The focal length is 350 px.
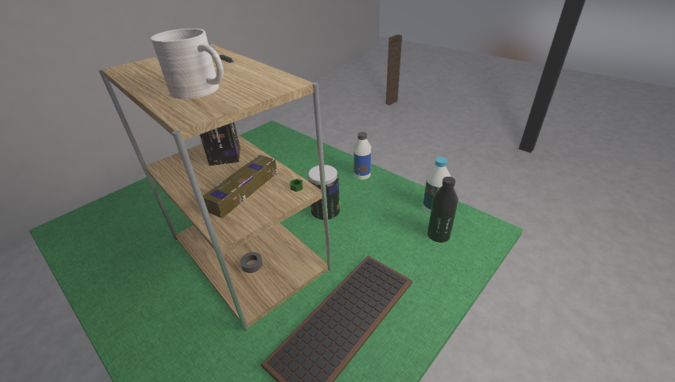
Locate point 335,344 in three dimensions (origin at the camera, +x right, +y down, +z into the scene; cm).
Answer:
(-0.4, 31.0, 70.5)

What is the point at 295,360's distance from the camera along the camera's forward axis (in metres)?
0.68

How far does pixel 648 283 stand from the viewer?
1.83m

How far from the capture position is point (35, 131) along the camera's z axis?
2.16m

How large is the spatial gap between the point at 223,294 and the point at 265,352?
180mm

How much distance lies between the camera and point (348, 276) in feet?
2.77

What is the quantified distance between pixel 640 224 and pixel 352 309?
232.8 centimetres

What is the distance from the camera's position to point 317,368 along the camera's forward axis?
670 millimetres

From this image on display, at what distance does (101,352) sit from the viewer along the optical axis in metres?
0.73

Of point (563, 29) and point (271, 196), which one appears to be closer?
point (271, 196)

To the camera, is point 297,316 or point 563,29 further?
point 563,29

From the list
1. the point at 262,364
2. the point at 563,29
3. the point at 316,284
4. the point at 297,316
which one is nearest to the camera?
the point at 262,364

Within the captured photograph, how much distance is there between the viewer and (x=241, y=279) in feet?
2.78

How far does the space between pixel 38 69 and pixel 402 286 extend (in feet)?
8.19

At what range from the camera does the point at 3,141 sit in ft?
6.72

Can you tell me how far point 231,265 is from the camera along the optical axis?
2.906 feet

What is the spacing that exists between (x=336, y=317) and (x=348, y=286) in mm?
87

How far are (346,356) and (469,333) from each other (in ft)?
3.89

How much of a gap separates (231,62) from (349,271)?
1.798 feet

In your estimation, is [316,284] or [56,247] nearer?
[316,284]

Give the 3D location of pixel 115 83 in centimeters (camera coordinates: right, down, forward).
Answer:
(-41.8, -20.1, 65.8)

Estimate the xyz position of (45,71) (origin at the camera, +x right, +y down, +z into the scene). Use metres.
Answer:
(-1.763, -0.724, 2.116)

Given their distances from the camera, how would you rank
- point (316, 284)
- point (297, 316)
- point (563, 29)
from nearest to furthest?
point (297, 316), point (316, 284), point (563, 29)
